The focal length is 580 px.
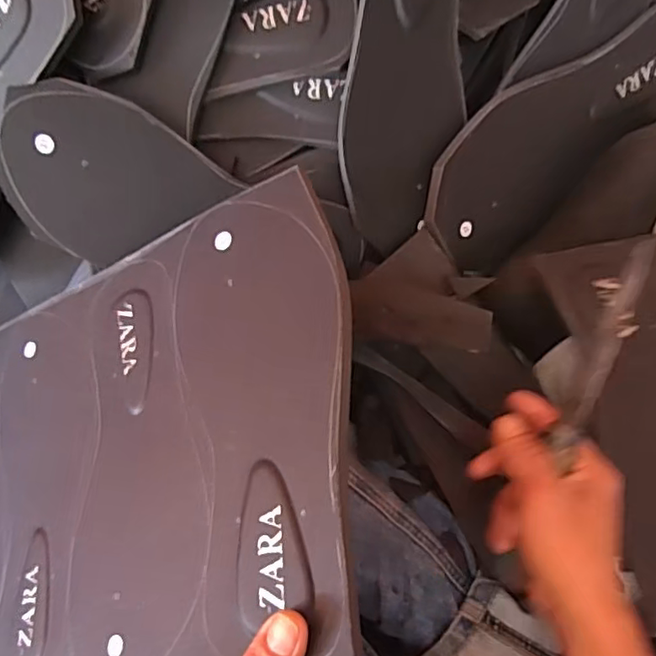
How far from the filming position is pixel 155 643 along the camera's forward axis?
26.5 centimetres

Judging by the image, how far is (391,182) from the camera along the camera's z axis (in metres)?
0.448

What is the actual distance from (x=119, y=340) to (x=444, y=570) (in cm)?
28.9

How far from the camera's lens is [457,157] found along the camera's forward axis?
442mm

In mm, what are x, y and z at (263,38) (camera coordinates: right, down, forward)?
(-45, -194, 425)

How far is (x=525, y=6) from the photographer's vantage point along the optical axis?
46.3 centimetres

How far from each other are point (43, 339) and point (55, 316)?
0.77 inches

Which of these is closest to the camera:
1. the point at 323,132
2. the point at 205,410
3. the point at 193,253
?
the point at 205,410

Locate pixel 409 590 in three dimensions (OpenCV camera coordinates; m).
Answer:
(0.060, 0.194, 0.414)

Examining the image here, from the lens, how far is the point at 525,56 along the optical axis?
1.567ft

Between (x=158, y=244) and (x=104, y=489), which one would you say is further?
(x=158, y=244)

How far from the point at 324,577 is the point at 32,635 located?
0.196 metres

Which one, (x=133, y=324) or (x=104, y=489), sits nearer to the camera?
(x=104, y=489)

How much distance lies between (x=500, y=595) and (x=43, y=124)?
1.454 ft

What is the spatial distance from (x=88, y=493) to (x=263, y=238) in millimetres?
179

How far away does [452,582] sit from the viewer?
42.8 centimetres

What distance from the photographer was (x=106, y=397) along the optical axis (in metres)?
0.350

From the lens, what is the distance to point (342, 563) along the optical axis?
0.245 meters

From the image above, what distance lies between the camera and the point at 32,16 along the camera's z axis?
36.1 centimetres

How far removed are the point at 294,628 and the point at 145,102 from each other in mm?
350

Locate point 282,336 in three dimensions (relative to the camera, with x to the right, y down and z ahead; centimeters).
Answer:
(-2.4, 0.6, 30.3)

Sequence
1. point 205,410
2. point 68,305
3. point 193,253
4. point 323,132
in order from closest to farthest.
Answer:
point 205,410 → point 193,253 → point 68,305 → point 323,132

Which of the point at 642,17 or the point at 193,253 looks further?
the point at 642,17
